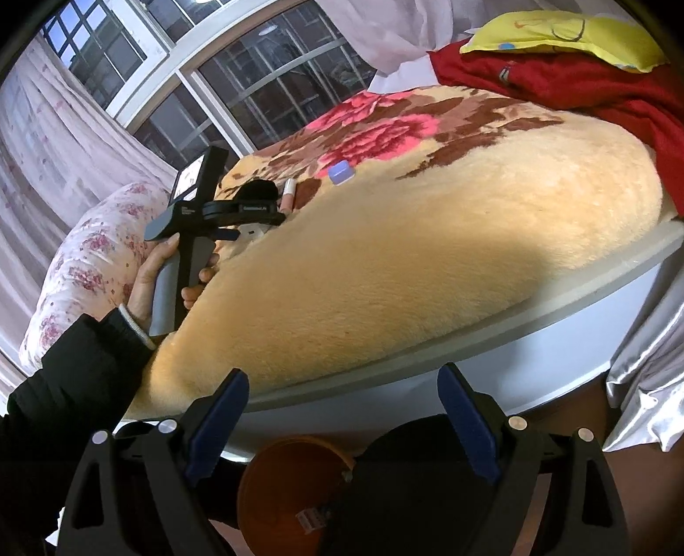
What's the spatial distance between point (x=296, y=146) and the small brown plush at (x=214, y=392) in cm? The camera can't see the small brown plush from here.
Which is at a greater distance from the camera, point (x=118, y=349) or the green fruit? I can't see the green fruit here.
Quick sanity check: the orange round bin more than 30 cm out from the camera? yep
